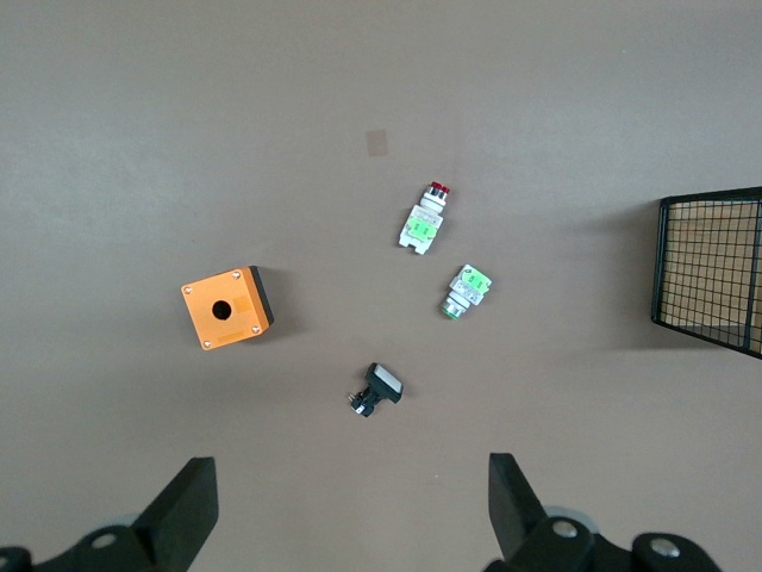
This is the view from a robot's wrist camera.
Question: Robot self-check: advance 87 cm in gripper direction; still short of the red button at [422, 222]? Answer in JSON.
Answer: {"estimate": false}

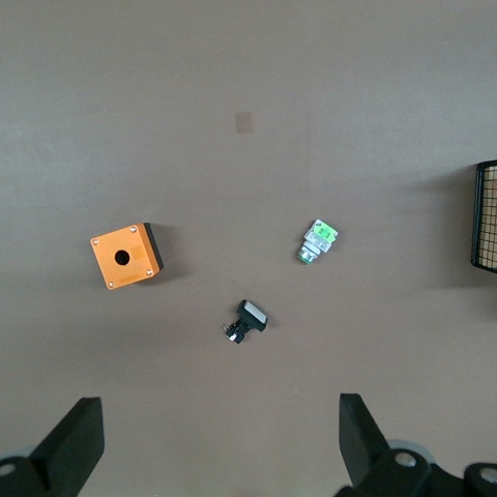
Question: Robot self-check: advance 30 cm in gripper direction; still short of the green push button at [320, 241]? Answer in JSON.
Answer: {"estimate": true}

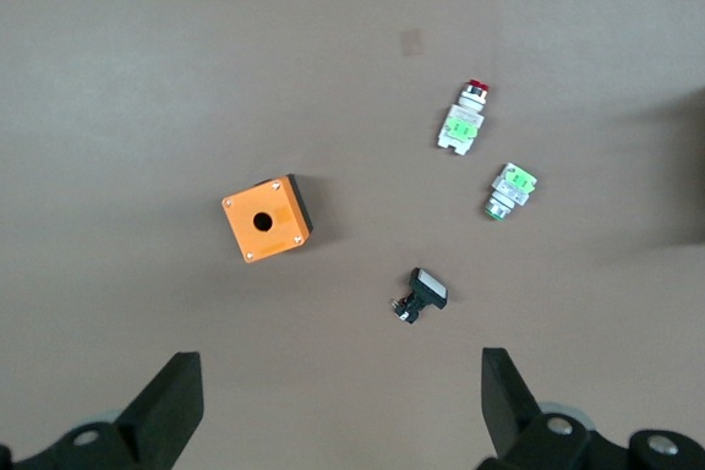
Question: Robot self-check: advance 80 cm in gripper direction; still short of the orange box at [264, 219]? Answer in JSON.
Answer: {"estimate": false}

